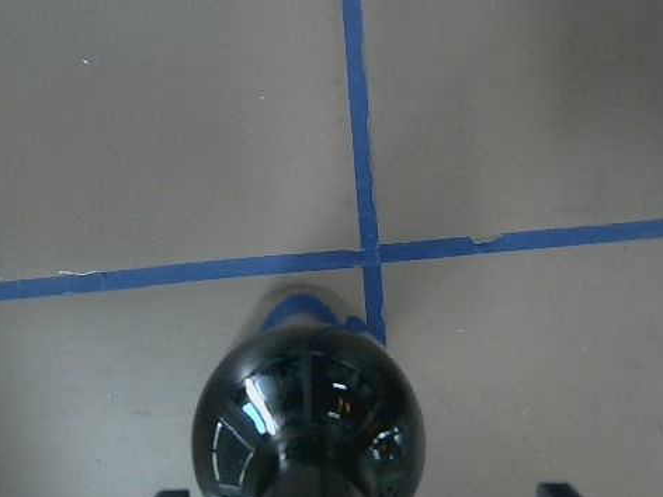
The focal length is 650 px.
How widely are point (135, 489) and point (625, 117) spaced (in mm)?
332

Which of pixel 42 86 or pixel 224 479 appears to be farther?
pixel 42 86

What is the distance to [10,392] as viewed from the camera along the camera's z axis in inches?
13.57

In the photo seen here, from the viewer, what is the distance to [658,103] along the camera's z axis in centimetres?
35.0

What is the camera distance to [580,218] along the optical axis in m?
0.352

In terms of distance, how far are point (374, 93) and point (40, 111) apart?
0.175 m

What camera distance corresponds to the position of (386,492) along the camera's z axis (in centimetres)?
19.1

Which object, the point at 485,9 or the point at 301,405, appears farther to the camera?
the point at 485,9

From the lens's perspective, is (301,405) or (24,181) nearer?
(301,405)

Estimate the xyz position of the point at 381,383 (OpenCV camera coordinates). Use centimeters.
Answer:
(1.5, 4.1, 19.6)

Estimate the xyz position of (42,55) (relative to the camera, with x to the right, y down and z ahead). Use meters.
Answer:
(-0.150, -0.100, 0.336)

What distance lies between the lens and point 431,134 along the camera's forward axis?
34.6 cm

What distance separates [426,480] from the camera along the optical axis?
357 mm

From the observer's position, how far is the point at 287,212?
0.345m

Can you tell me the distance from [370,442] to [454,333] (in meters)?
0.177

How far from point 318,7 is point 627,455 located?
0.296 metres

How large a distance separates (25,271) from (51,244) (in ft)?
0.065

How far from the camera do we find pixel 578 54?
0.347 metres

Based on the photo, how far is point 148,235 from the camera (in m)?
0.343

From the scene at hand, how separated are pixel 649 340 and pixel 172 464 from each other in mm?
270

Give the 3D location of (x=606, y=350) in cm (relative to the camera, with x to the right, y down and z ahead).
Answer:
(15.0, 5.6, 35.7)
